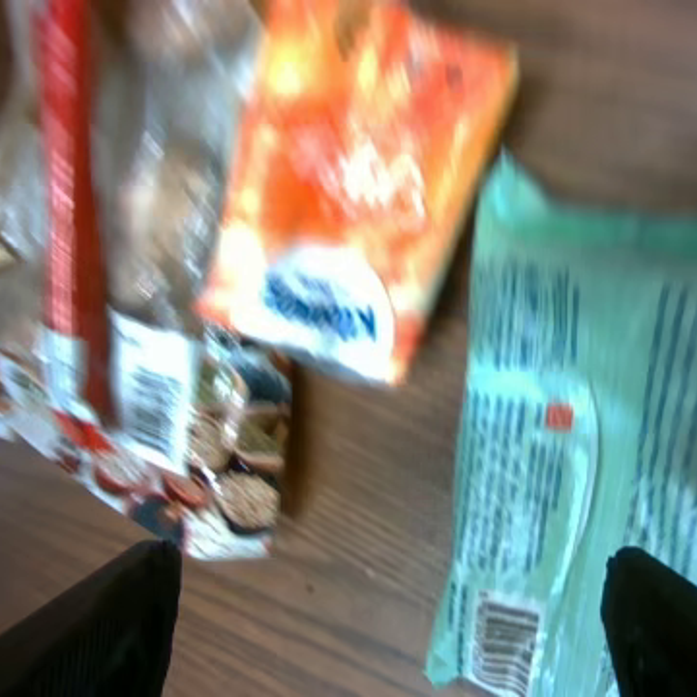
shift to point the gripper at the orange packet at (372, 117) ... 5 mm to the left, then 60 mm up
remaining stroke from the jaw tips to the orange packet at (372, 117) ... 66 mm
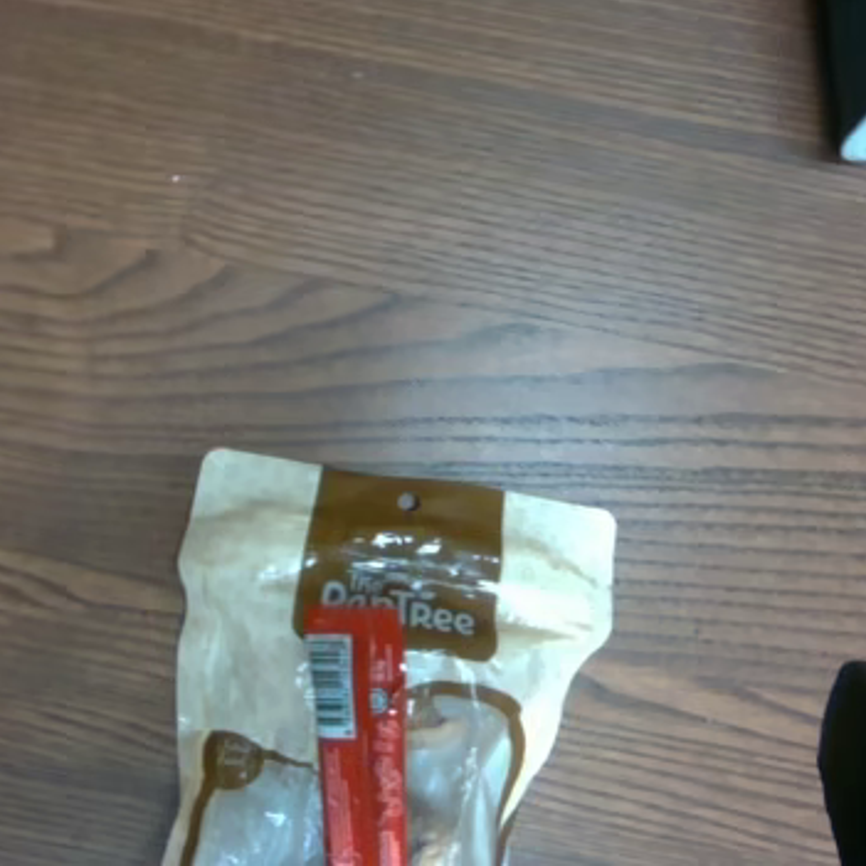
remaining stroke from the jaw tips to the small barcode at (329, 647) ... 133 mm
